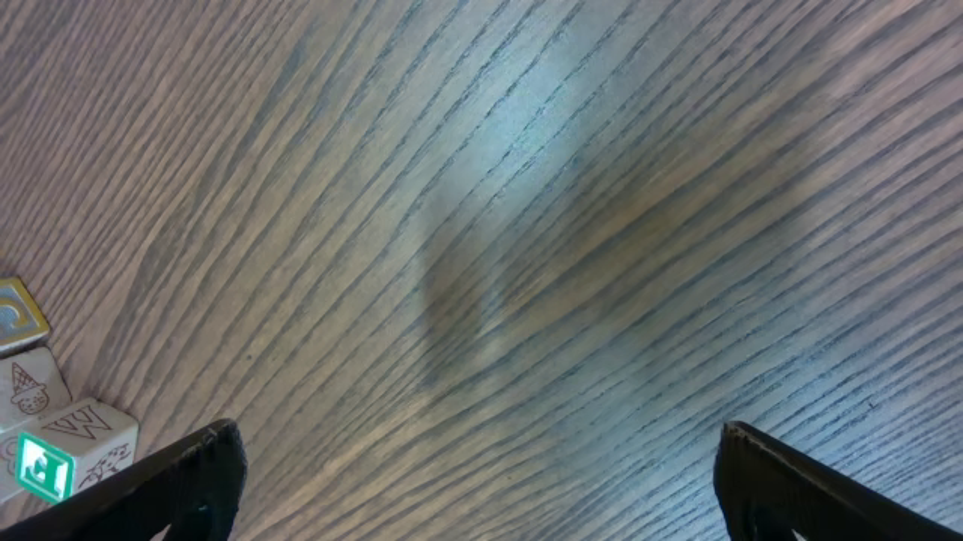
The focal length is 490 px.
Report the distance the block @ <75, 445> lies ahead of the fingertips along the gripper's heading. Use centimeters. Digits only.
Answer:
8.6
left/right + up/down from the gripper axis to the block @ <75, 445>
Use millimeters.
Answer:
left: 175, down: 86
